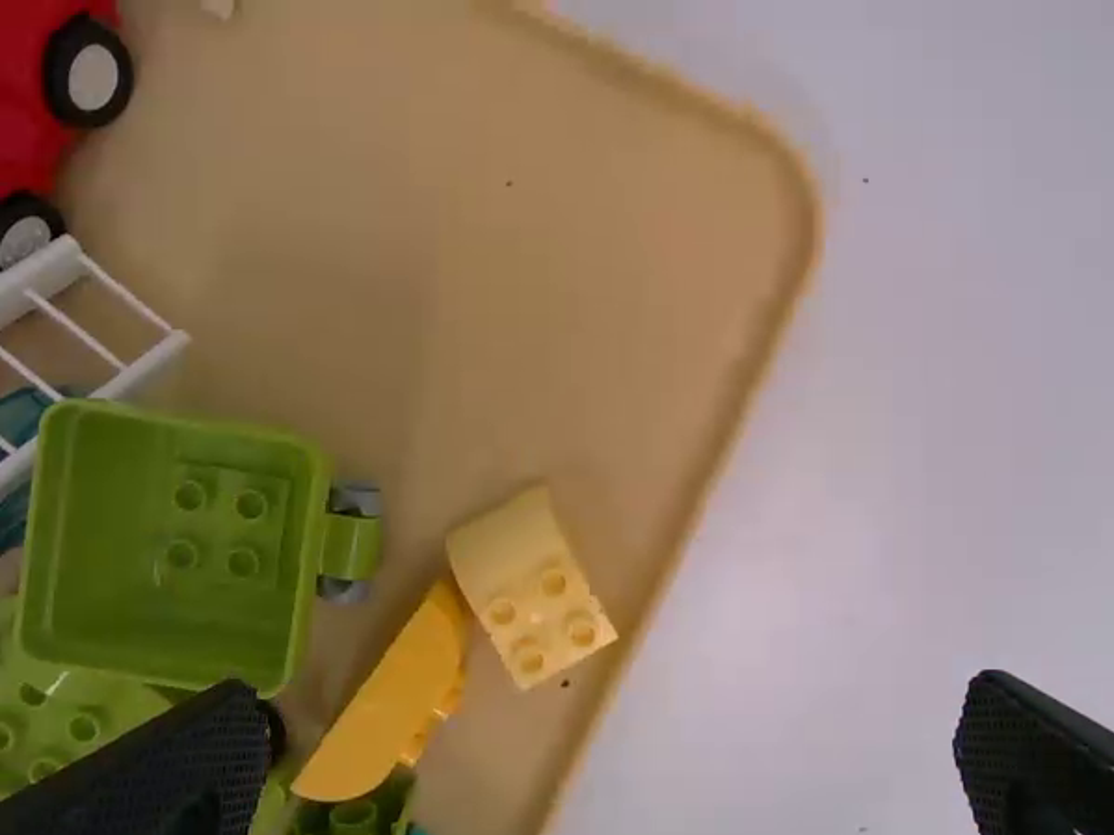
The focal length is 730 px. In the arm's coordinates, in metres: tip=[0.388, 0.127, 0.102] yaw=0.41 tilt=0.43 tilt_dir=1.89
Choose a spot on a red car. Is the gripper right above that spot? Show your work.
Red car: at (38, 95)
Spot straight below the gripper: (595, 553)
Error right in the picture ≈ -0.141 m
Error up in the picture ≈ 0.123 m
Picture right, in the arm's axes = (cos(yaw), sin(yaw)) = (cos(0.41), sin(0.41)) = (0.917, 0.399)
Picture up, in the arm's axes = (-sin(yaw), cos(yaw)) = (-0.399, 0.917)
Move = error right · picture right + error up · picture up = -0.141 · (0.917, 0.399) + 0.123 · (-0.399, 0.917) = (-0.178, 0.057) m
New position = tip + move = (0.388, 0.127) + (-0.178, 0.057) = (0.210, 0.184) m
Distance to move = √((-0.178)² + 0.057²) = 0.187 m
Lined up (within 0.02 m)? 0.187 ≥ 0.02, so no
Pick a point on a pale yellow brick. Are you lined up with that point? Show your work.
Pale yellow brick: at (530, 586)
Spot straight below the gripper: (595, 553)
Error right in the picture ≈ -0.018 m
Error up in the picture ≈ -0.005 m
Picture right, in the arm's axes = (cos(yaw), sin(yaw)) = (cos(0.41), sin(0.41)) = (0.917, 0.399)
Picture up, in the arm's axes = (-sin(yaw), cos(yaw)) = (-0.399, 0.917)
Move = error right · picture right + error up · picture up = -0.018 · (0.917, 0.399) + (-0.005) · (-0.399, 0.917) = (-0.015, -0.012) m
New position = tip + move = (0.388, 0.127) + (-0.015, -0.012) = (0.373, 0.115) m
Distance to move = √((-0.015)² + (-0.012)²) = 0.019 m
Lined up (within 0.02 m)? 0.019 < 0.02, so yes
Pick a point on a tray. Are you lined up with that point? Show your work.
Tray: at (449, 244)
Spot straight below the gripper: (595, 553)
Error right in the picture ≈ -0.043 m
Error up in the picture ≈ 0.093 m
Picture right, in the arm's axes = (cos(yaw), sin(yaw)) = (cos(0.41), sin(0.41)) = (0.917, 0.399)
Picture up, in the arm's axes = (-sin(yaw), cos(yaw)) = (-0.399, 0.917)
Move = error right · picture right + error up · picture up = -0.043 · (0.917, 0.399) + 0.093 · (-0.399, 0.917) = (-0.077, 0.068) m
New position = tip + move = (0.388, 0.127) + (-0.077, 0.068) = (0.311, 0.195) m
Distance to move = √((-0.077)² + 0.068²) = 0.103 m
Lined up (within 0.02 m)? 0.103 ≥ 0.02, so no
